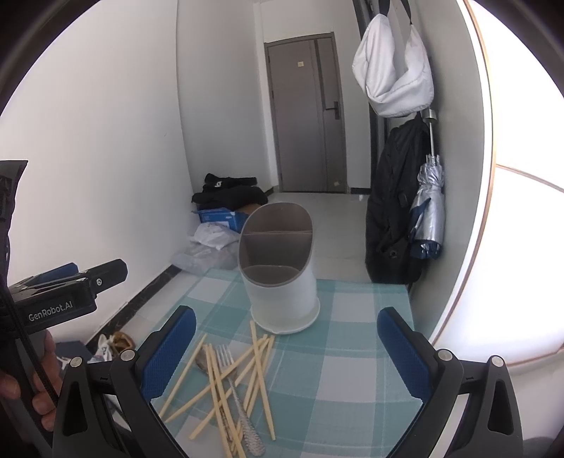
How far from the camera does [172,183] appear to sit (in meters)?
1.16

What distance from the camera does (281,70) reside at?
194.8 centimetres

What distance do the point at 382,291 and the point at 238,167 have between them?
1853mm

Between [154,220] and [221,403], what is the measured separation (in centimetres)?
115.0

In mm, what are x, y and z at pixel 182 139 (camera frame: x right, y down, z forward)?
(-691, -690, 1178)

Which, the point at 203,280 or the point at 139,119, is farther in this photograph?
the point at 139,119

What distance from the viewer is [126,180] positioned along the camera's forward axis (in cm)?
85.1

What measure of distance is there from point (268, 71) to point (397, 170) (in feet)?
8.18

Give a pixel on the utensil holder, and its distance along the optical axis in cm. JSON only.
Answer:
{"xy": [279, 278], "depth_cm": 28.8}

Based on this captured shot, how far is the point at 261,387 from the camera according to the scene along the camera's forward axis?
0.782 ft

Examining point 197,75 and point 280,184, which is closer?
point 197,75

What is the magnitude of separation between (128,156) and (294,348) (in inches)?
45.76

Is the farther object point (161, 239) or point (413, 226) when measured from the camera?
point (161, 239)

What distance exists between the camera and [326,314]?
355 millimetres

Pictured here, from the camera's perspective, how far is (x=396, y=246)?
0.47 metres

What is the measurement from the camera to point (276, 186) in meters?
2.71

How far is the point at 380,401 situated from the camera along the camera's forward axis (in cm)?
19.8

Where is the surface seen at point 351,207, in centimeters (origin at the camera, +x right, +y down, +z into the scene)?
(62.5, -37.3, 207.6)
